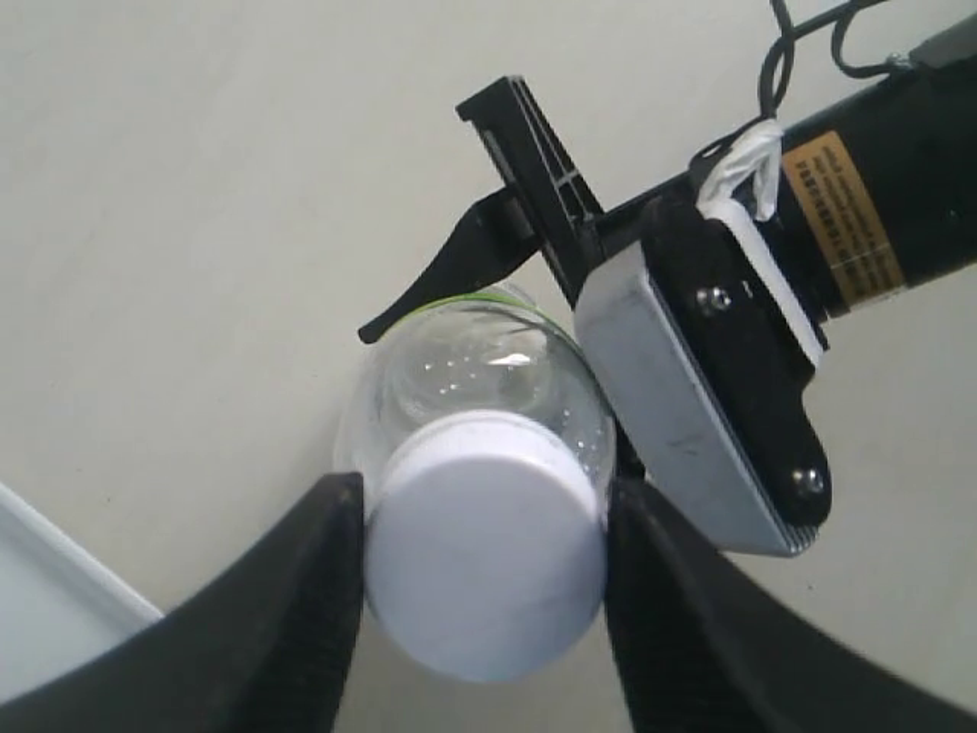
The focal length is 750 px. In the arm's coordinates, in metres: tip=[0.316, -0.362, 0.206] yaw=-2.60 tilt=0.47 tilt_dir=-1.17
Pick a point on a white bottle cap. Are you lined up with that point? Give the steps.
White bottle cap: pixel (473, 500)
Spot straight below the gripper: (454, 453)
Error right in the picture ≈ -0.004 m
Error up in the picture ≈ 0.007 m (measured in the arm's xy plane; from this camera angle, the point appears below the landing spot)
Picture right, in the arm's axes = (cos(yaw), sin(yaw)) = (cos(-2.60), sin(-2.60)) = (-0.857, -0.516)
Picture up, in the arm's axes = (-sin(yaw), cos(yaw)) = (0.516, -0.857)
Move = error right * picture right + error up * picture up = -0.004 * (-0.857, -0.516) + 0.007 * (0.516, -0.857) = (0.007, -0.004) m
Goal = tip + move = (0.316, -0.362) + (0.007, -0.004) = (0.323, -0.366) m
Length of the move = sqrt(0.007^2 + (-0.004)^2) = 0.008 m
Lined up (within 0.02 m)? 0.008 < 0.02, so yes
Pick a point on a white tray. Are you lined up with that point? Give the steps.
White tray: pixel (66, 610)
Spot straight below the gripper: (454, 453)
Error right in the picture ≈ -0.167 m
Error up in the picture ≈ -0.065 m
Picture right, in the arm's axes = (cos(yaw), sin(yaw)) = (cos(-2.60), sin(-2.60)) = (-0.857, -0.516)
Picture up, in the arm's axes = (-sin(yaw), cos(yaw)) = (0.516, -0.857)
Move = error right * picture right + error up * picture up = -0.167 * (-0.857, -0.516) + (-0.065) * (0.516, -0.857) = (0.110, 0.142) m
Goal = tip + move = (0.316, -0.362) + (0.110, 0.142) = (0.426, -0.220) m
Length of the move = sqrt(0.110^2 + 0.142^2) = 0.180 m
Lined up (within 0.02 m)? 0.180 >= 0.02, so no
